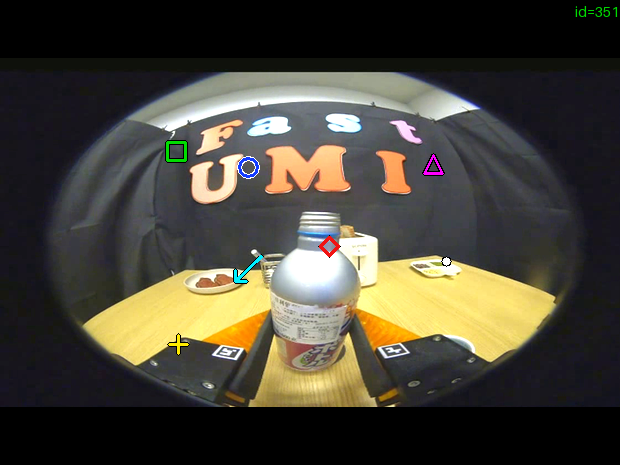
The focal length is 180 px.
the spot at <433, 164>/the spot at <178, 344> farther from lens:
The spot at <433, 164>.
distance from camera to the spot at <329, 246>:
4.3 inches.
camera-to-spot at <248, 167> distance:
30.2 inches.
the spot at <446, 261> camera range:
23.1 inches.
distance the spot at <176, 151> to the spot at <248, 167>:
21.5 inches.
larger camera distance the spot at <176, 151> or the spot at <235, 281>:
The spot at <176, 151>.
